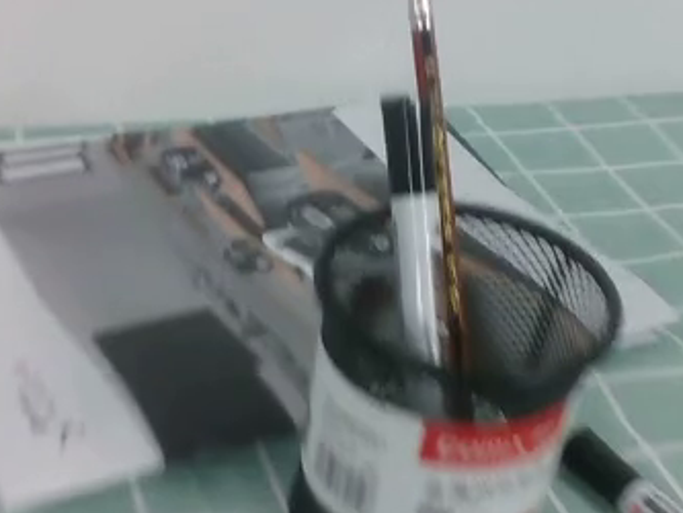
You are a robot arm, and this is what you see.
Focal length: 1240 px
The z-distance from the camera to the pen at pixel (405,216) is 382 mm.
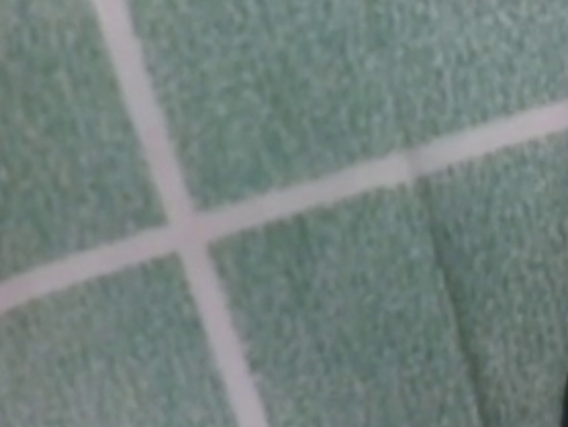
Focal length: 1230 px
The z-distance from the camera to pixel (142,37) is 106 mm.
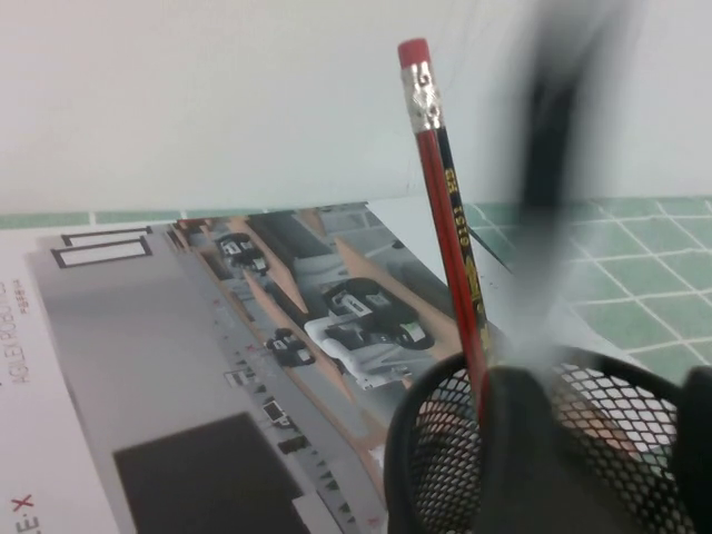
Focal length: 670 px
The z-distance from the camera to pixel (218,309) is 324 mm.
